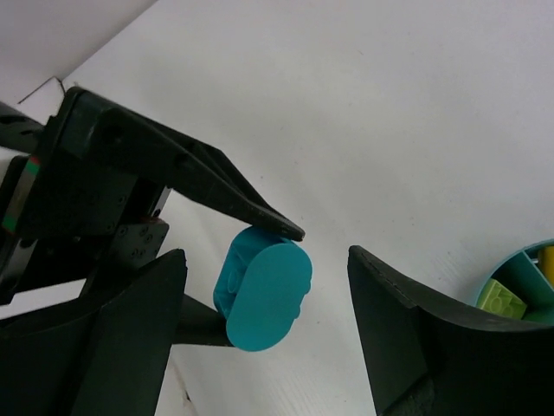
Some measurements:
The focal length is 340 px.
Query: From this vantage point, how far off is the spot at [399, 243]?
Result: Approximately 36.8 cm.
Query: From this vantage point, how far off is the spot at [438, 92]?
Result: Approximately 40.7 cm.
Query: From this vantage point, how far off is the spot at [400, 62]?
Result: Approximately 43.6 cm.
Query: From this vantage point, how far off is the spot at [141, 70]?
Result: Approximately 59.6 cm.
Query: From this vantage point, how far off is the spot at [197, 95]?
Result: Approximately 53.2 cm.
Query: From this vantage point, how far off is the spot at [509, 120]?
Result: Approximately 37.0 cm.
